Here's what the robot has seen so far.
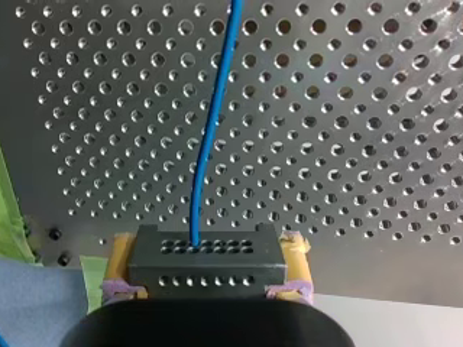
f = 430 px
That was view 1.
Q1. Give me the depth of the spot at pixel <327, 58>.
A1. About 10.6 in.

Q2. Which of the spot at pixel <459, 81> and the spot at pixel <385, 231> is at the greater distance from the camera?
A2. The spot at pixel <385, 231>.

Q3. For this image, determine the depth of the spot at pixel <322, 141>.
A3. About 11.7 in.

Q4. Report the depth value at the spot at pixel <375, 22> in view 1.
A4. About 10.0 in.

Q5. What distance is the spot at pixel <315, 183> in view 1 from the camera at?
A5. About 12.6 in.

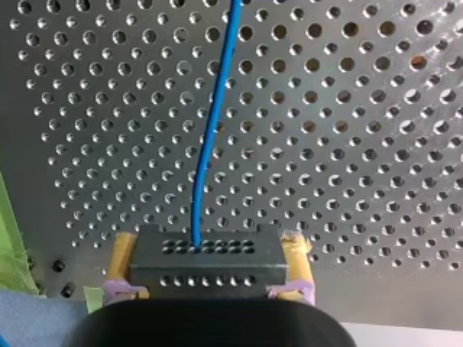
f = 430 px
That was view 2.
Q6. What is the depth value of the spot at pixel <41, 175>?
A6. About 13.1 in.

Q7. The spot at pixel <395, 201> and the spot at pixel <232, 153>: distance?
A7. About 4.6 in.

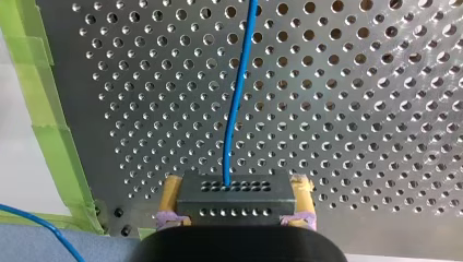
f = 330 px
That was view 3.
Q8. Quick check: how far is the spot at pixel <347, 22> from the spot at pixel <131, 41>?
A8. About 6.9 in.

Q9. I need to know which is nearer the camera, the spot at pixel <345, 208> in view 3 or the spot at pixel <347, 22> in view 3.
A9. The spot at pixel <347, 22> in view 3.

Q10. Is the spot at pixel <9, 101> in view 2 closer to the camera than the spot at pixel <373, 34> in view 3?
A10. No.

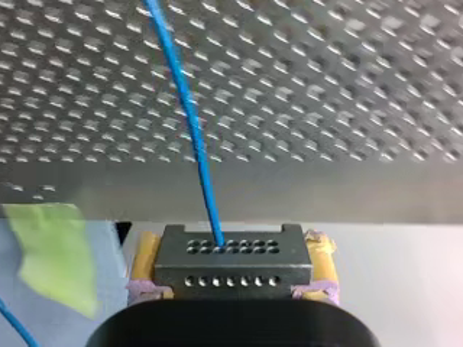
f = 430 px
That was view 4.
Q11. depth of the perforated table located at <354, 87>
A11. About 10.7 in.

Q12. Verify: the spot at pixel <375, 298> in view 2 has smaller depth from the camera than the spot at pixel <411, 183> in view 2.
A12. No.

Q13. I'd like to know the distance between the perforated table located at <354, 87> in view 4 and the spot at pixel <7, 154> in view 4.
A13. About 10.5 in.

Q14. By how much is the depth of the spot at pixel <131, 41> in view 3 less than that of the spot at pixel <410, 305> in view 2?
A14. 2.9 in.

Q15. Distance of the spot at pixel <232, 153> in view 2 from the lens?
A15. About 12.0 in.

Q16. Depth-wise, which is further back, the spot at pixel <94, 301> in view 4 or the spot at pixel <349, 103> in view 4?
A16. The spot at pixel <94, 301> in view 4.

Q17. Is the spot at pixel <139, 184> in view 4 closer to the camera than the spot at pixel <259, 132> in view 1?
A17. No.

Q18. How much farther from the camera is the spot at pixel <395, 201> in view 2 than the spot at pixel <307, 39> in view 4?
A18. 2.0 in.

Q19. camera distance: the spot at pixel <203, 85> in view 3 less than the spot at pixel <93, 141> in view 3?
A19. Yes.

